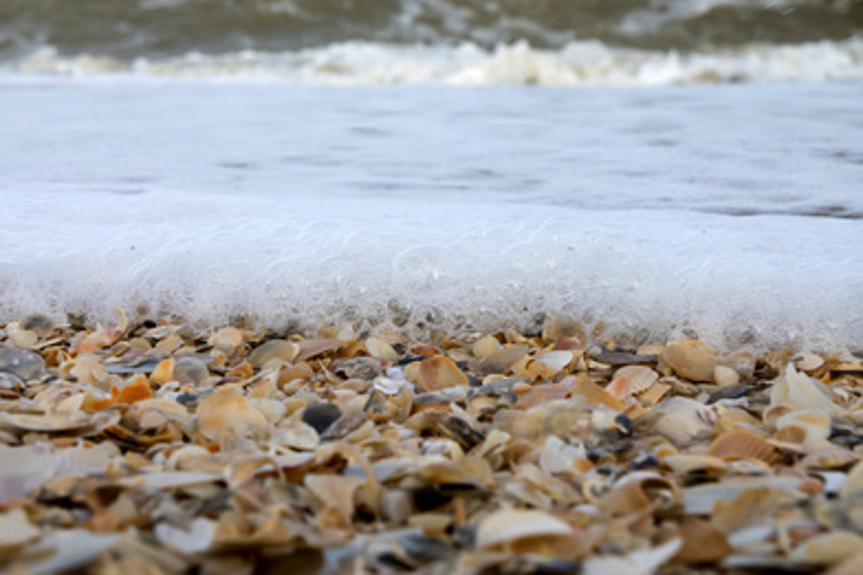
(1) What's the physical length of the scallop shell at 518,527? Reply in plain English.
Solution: 30 mm end to end.
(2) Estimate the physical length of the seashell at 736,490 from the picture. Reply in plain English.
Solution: 43 mm end to end.
